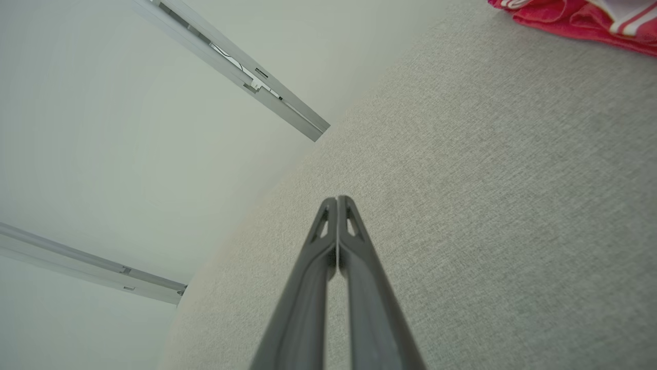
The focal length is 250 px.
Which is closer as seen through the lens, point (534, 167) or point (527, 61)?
point (534, 167)

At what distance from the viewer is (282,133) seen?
767mm

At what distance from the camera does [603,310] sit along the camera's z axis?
0.354 ft

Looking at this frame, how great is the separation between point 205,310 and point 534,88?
0.53 metres

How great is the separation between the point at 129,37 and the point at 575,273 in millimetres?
848

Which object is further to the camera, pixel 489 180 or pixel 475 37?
pixel 475 37

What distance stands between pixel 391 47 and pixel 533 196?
61.3 centimetres

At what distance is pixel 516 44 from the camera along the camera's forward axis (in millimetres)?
213

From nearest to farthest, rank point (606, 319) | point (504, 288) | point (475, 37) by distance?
point (606, 319)
point (504, 288)
point (475, 37)

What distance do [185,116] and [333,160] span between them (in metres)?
0.56

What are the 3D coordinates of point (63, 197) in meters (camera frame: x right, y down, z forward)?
(-0.908, 0.045, 0.833)

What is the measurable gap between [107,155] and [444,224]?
964 millimetres

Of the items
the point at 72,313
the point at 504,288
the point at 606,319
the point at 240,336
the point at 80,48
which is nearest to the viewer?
the point at 606,319

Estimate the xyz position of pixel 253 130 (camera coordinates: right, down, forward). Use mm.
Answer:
(-222, -158, 752)

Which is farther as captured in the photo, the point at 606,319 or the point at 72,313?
the point at 72,313

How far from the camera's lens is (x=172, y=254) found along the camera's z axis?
3.500ft

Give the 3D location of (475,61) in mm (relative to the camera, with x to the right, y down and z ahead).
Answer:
(141, -117, 240)

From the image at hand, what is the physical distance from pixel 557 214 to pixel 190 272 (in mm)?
1312

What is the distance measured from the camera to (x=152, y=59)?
0.62 meters

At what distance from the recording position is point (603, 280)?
0.367 feet

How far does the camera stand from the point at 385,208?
0.23 metres

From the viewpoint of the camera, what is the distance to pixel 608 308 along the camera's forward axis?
107mm

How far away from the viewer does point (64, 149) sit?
2.405 ft
